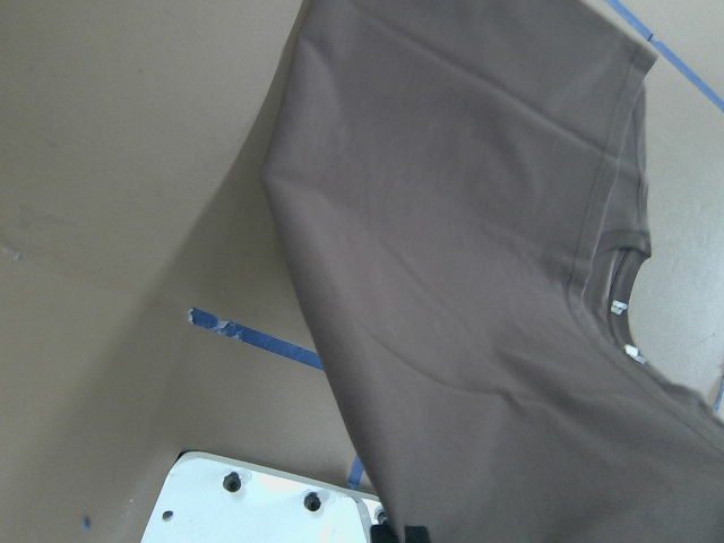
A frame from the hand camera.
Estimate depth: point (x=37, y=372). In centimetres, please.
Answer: 30.7 cm.
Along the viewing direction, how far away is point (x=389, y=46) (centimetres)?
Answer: 38.7 cm.
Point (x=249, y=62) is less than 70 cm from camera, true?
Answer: Yes.
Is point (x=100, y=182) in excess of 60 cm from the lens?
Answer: No.
